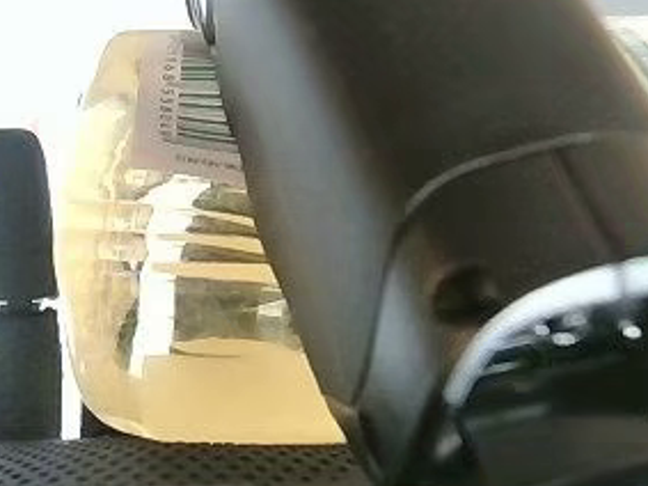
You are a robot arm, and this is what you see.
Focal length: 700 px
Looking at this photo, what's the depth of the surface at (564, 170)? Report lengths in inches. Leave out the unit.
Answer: 1.9
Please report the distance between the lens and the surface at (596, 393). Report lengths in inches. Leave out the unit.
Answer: 2.1
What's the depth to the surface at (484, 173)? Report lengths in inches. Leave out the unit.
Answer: 1.9
